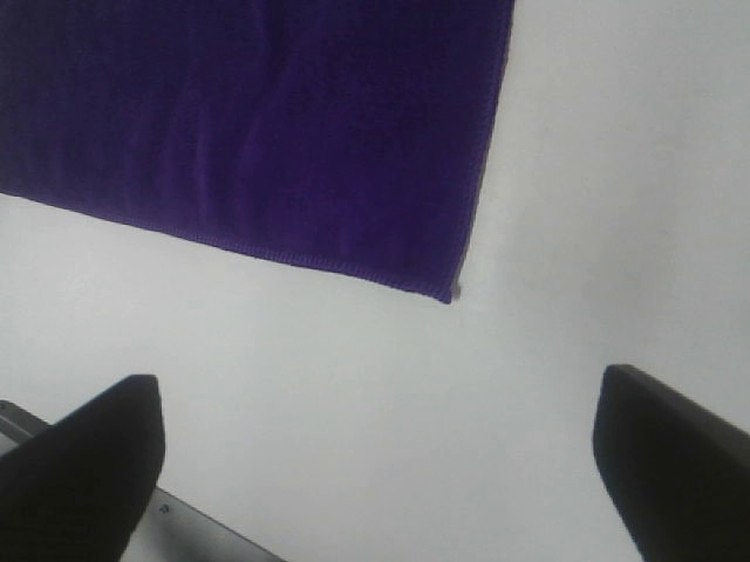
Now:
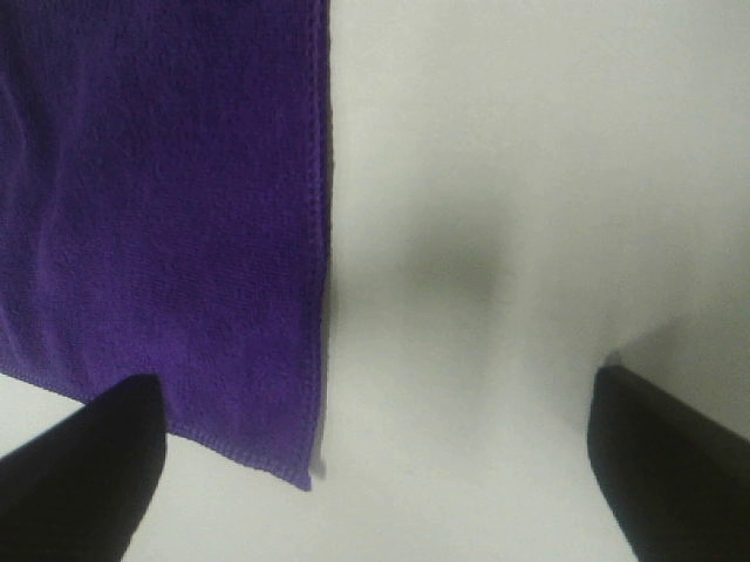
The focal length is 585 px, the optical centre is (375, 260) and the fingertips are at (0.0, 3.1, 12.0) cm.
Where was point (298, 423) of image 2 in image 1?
[446, 252]
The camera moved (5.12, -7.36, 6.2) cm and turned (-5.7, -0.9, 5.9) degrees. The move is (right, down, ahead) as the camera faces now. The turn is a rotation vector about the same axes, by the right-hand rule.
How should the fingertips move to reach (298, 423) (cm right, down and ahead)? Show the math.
In image 1: (446, 252)
Lens distortion: small
With the camera's turn undone = (446, 252) rotated by (5.7, 0.9, -5.9) degrees = (452, 186)
Shift in y = 186 − 423 = -237 px
Pixels from centre = 186 − 260 = -74 px
Depth = (focal length × move down − pixels from centre × move ahead) / shift = (585 × (-7.36) − (-74) × 6.2) / (-237) = (-4305.6 − (-458.8)) / (-237) = -3846.8 / (-237) = 16.2 cm
Right of the camera = (x − centre x) × depth / focal length = (298 − 375) × 16.2 / 585 = -2.1 cm
Down from the camera = (y − centre y) × depth / focal length = (423 − 260) × 16.2 / 585 = 4.5 cm
From the fingertips = (right, down, depth) − fingertips = (-2.1, 4.5, 16.2) − (0.0, 3.1, 12.0) = (-2.1, 1.4, 4.2) cm
If I closed now, would that point be between the fingertips? no
